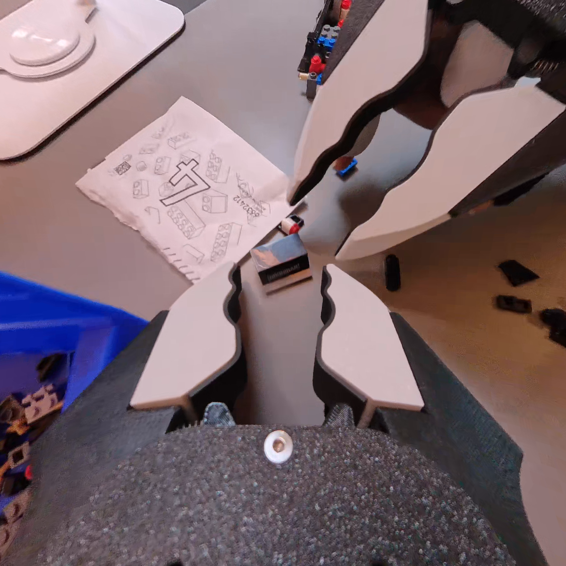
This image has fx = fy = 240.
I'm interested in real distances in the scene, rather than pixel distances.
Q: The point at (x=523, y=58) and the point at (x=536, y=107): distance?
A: roughly 16 mm
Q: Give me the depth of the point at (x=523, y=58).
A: roughly 76 mm
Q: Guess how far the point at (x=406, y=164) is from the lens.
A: roughly 178 mm
